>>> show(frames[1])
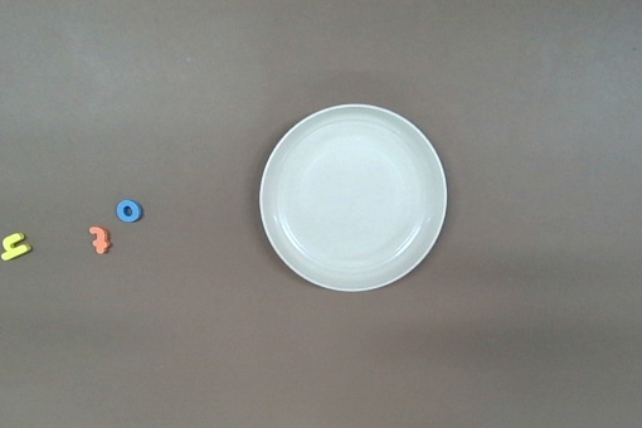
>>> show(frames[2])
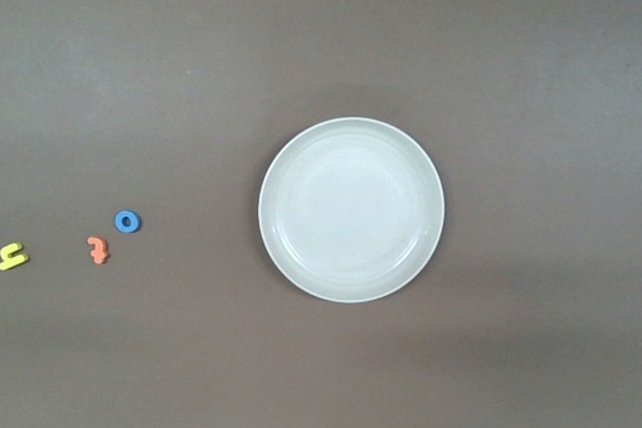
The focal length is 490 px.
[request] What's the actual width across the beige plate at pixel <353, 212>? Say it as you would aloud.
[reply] Eight inches.
